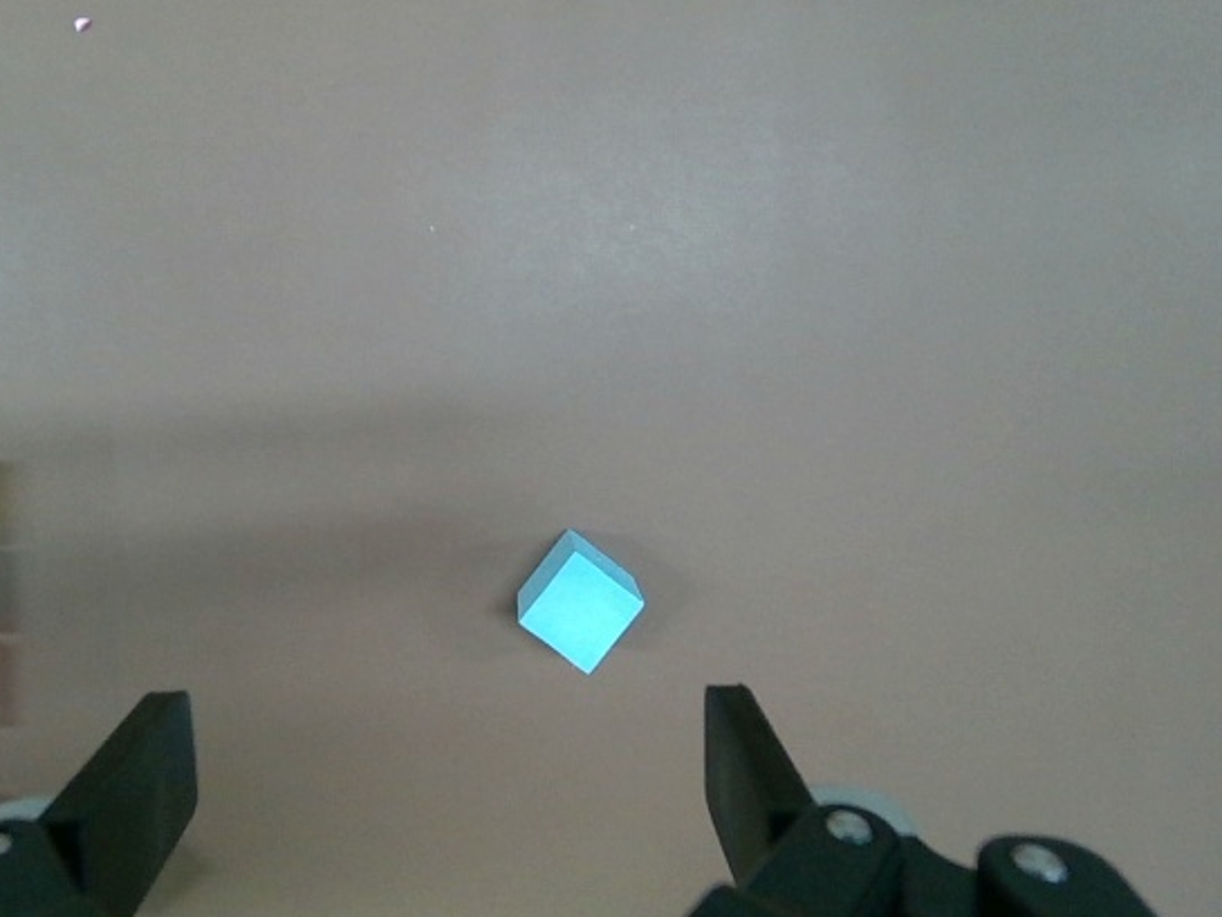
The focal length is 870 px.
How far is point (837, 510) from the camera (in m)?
0.62
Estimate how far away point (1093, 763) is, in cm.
63.5
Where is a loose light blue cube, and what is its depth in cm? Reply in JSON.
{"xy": [579, 601], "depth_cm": 56.0}
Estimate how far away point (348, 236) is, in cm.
59.5
